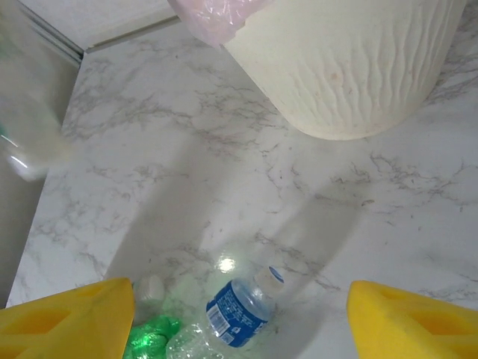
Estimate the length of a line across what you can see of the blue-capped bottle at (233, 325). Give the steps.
Real size: about 6.0 cm
Opposite edges: (209, 301), (248, 340)
Size in the image = sqrt((248 - 209)^2 + (340 - 301)^2) = 55 px
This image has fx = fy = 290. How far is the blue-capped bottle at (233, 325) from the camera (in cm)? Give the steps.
Depth = focal length * real size / size in the image = 290 * 6.0 / 55 = 31.6 cm
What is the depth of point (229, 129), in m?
0.48
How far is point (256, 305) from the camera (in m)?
0.33
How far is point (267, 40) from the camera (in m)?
0.21
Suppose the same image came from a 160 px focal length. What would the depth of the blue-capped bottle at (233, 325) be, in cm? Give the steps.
Depth = focal length * real size / size in the image = 160 * 6.0 / 55 = 17.5 cm
